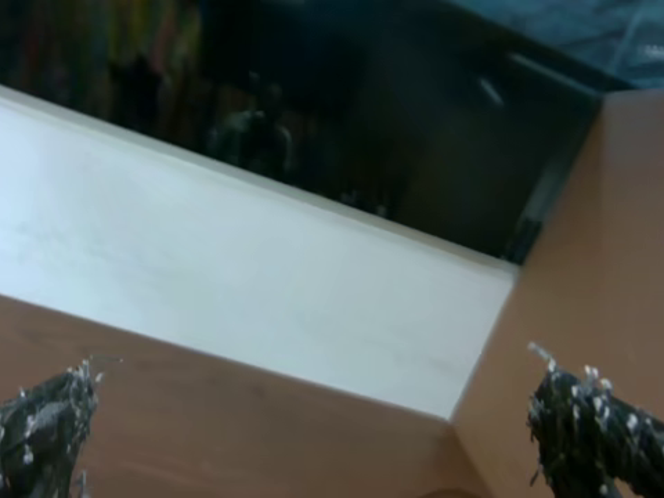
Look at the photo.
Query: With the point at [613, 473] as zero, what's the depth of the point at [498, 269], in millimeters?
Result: Approx. 909mm.
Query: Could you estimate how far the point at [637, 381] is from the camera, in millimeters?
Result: Approx. 661mm.
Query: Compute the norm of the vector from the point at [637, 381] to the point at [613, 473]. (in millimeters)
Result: Approx. 717mm.
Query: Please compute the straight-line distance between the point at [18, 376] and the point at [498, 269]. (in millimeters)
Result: Approx. 907mm.
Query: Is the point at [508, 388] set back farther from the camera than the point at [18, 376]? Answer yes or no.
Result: Yes.
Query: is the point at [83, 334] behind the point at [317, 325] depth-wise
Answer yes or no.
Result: No.
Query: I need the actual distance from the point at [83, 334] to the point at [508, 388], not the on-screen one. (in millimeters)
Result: Approx. 820mm.
